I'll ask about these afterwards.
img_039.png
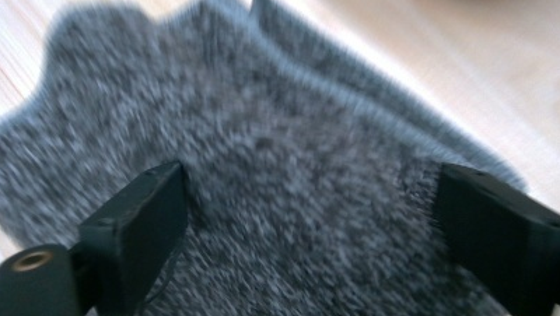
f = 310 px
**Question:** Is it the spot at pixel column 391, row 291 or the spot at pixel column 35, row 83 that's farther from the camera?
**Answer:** The spot at pixel column 35, row 83

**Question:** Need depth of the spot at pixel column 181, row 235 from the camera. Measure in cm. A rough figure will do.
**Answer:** 9 centimetres

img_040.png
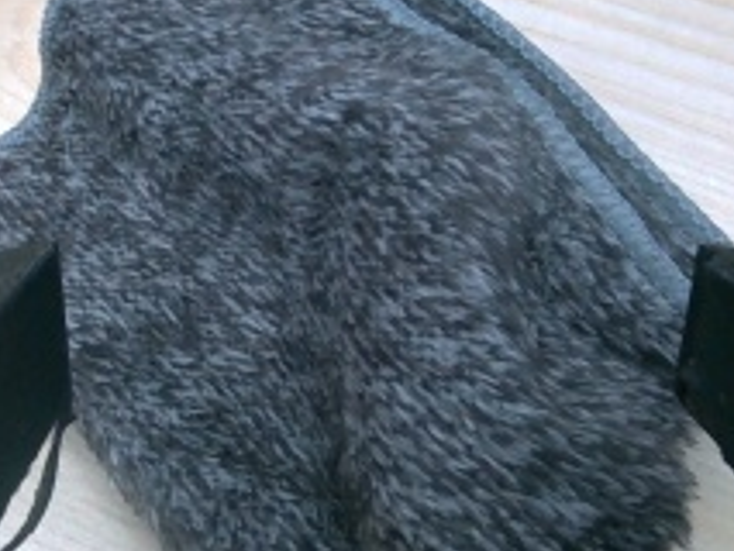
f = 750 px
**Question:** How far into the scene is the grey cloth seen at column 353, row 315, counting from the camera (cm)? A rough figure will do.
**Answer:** 13 centimetres

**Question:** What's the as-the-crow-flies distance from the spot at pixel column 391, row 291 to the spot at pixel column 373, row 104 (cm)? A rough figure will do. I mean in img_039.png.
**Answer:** 6 centimetres

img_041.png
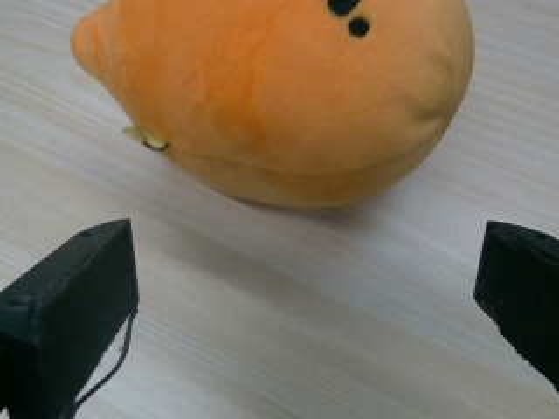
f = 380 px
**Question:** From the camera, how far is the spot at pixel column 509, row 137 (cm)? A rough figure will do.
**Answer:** 21 centimetres

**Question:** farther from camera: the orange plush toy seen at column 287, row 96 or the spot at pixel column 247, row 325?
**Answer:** The spot at pixel column 247, row 325

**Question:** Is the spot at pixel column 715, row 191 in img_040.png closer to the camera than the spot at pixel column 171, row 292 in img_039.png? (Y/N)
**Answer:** N

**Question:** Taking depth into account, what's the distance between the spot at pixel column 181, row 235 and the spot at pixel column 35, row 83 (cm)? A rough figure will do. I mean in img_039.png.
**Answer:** 10 centimetres

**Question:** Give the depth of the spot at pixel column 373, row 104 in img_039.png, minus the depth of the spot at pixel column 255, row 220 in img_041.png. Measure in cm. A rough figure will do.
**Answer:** -9 centimetres

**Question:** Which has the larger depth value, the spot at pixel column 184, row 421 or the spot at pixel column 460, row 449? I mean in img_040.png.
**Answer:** The spot at pixel column 184, row 421

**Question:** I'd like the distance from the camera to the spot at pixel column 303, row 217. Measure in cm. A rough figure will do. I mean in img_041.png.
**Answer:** 19 centimetres

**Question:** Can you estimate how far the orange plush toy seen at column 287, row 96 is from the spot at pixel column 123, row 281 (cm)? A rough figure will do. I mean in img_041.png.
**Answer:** 7 centimetres

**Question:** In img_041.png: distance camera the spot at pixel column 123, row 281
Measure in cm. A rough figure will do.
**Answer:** 8 centimetres

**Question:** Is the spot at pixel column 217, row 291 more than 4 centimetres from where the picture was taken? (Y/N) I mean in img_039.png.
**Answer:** Y

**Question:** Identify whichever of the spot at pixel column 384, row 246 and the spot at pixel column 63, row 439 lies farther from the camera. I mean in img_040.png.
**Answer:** The spot at pixel column 63, row 439

